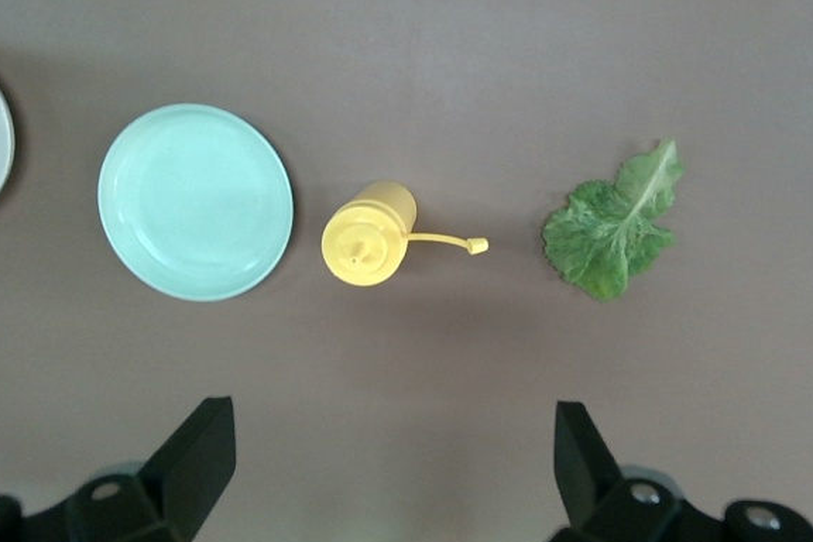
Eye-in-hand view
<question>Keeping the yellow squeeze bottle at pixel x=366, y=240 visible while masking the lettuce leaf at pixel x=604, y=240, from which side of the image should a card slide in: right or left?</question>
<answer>right</answer>
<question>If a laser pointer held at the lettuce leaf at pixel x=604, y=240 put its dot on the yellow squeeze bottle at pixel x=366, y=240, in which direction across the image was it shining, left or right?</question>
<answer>left</answer>
